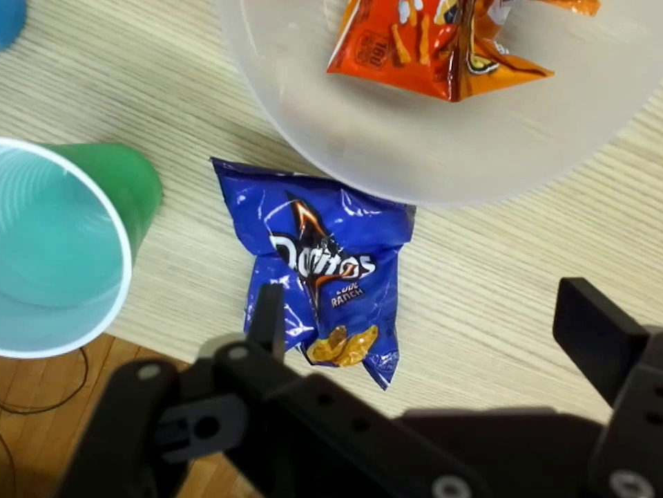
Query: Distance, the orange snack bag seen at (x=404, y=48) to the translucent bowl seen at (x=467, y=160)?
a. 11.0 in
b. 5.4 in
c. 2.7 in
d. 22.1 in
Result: c
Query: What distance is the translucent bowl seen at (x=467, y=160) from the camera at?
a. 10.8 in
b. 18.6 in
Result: a
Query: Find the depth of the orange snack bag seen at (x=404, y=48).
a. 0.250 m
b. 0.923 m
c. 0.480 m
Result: a
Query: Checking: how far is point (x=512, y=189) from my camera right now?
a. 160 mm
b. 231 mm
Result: b
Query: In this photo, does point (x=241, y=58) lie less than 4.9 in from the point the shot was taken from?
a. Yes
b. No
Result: b
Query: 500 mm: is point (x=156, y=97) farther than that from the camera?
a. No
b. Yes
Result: a
